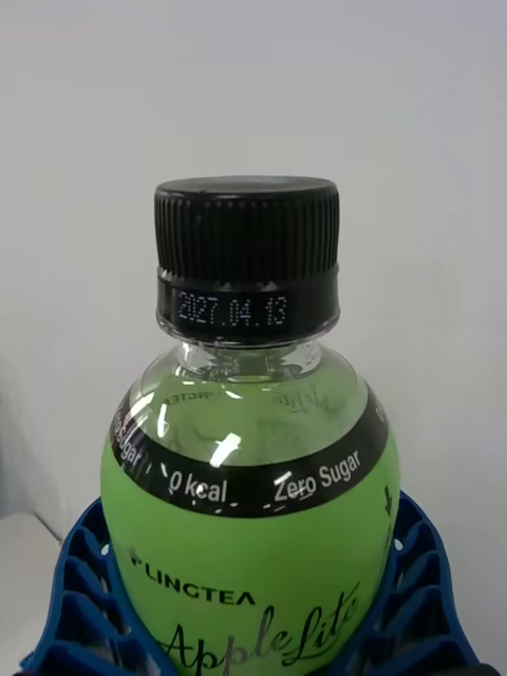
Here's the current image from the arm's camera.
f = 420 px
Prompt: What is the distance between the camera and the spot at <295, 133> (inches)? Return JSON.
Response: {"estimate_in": 9.3}

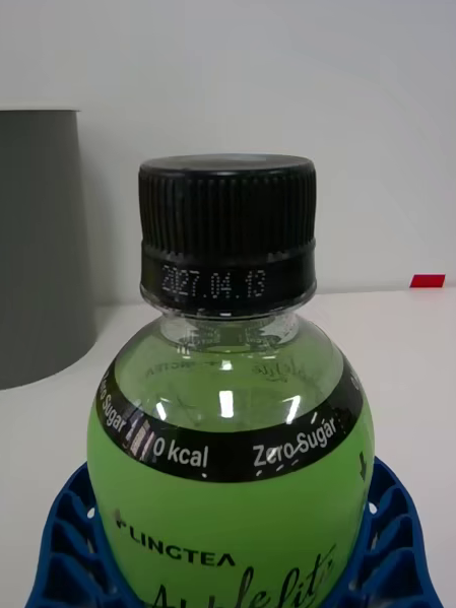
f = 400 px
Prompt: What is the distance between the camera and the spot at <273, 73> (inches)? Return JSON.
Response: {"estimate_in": 16.2}

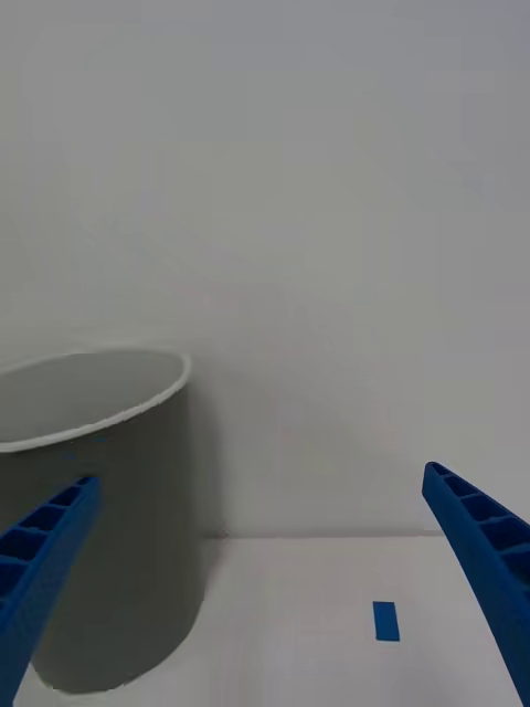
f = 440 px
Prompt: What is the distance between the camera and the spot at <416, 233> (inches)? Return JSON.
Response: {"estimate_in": 14.3}

